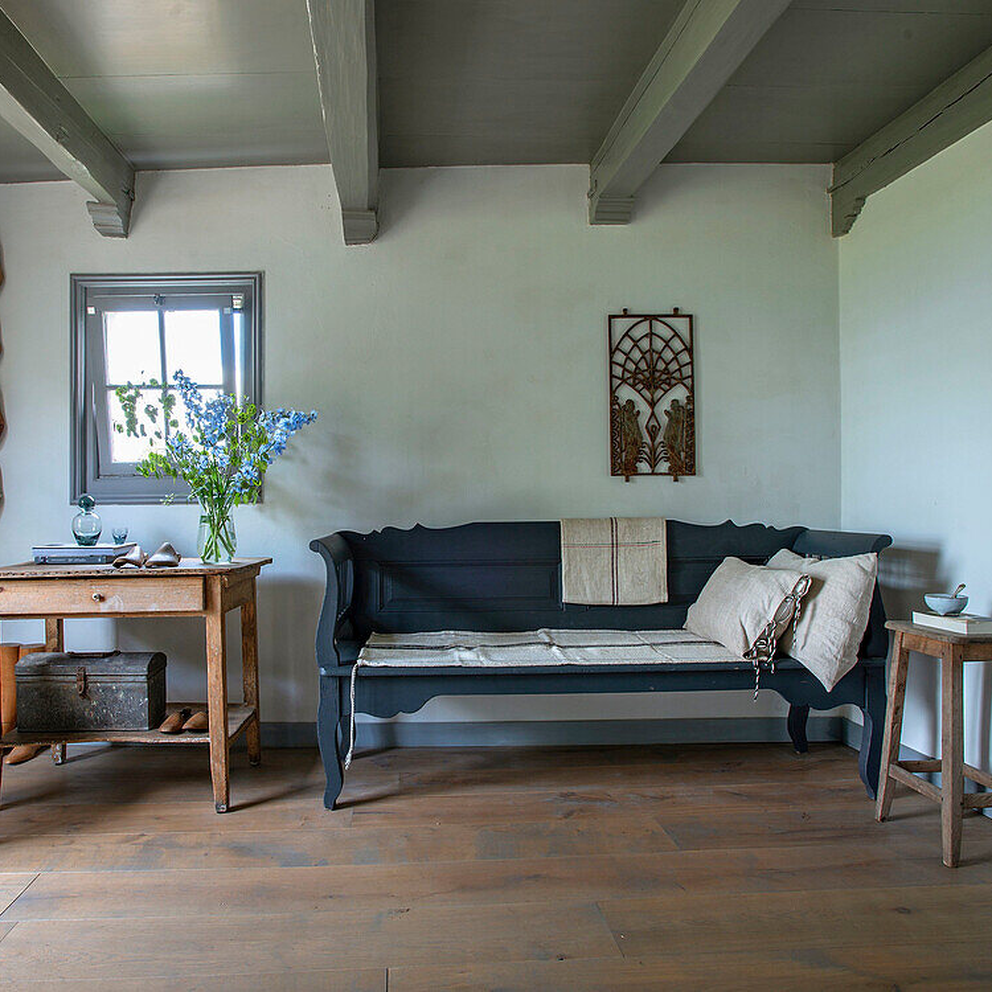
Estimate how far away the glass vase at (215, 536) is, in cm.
317.8
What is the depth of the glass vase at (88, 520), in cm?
315.2
